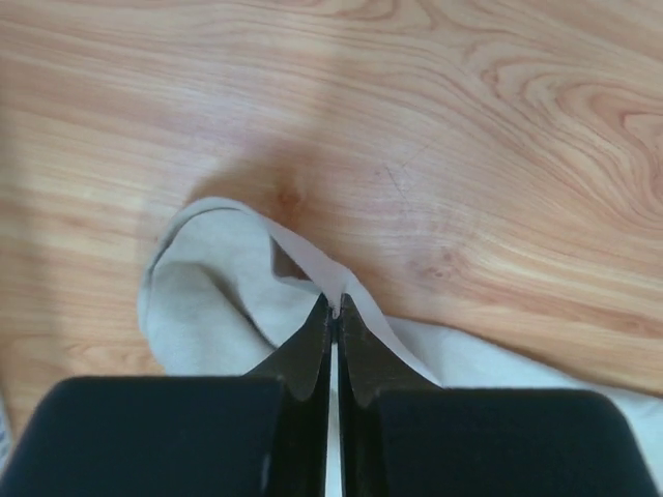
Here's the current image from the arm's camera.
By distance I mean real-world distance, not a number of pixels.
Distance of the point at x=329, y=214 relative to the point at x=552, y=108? 119mm
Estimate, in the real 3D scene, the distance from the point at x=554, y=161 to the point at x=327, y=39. 127mm
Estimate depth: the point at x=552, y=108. 192mm
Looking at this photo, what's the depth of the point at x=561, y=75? 186mm
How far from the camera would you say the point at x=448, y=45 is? 176mm
